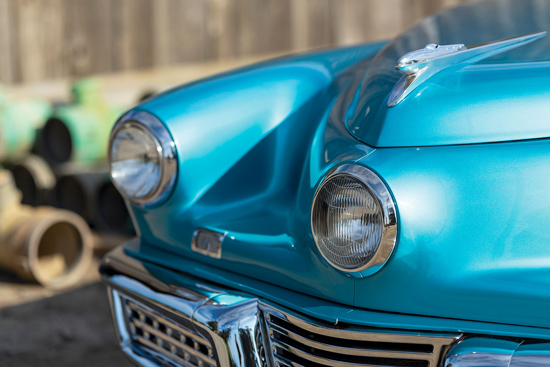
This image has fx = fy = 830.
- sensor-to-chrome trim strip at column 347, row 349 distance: 1.4 m
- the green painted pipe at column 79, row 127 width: 0.3 m
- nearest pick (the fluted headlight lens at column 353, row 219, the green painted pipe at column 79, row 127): the fluted headlight lens
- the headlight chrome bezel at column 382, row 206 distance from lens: 1.3 m
